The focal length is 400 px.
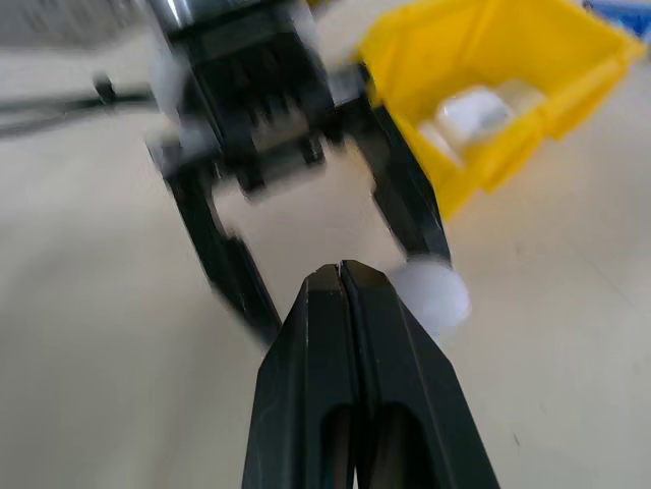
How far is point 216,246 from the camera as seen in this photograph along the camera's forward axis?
0.436 ft

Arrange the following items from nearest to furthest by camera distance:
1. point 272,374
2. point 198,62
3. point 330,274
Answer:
point 272,374
point 330,274
point 198,62

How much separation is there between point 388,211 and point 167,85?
9.0 centimetres

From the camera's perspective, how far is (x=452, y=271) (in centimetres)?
11.8

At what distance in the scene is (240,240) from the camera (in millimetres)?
137

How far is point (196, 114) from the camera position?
0.431 feet

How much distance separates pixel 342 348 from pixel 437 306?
54mm

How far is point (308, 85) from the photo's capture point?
5.28 inches

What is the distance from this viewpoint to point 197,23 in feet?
0.39

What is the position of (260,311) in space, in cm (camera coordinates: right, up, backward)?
(-1.9, -2.3, -13.3)

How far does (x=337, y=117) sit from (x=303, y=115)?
1.4cm

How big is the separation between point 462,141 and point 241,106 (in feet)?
0.70

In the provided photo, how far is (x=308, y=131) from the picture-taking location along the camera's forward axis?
149 millimetres

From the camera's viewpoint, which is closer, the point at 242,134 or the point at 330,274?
the point at 330,274

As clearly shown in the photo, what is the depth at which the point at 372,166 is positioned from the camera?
155mm

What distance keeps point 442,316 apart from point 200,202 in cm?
8.5

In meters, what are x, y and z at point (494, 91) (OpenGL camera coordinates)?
(0.153, 0.131, -0.348)

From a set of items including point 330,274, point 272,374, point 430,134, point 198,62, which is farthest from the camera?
point 430,134

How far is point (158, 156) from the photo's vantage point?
0.14 meters

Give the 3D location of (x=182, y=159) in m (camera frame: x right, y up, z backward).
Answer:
(-0.044, 0.027, -0.131)

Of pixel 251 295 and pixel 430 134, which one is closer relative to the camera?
pixel 251 295

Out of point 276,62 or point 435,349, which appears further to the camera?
point 276,62
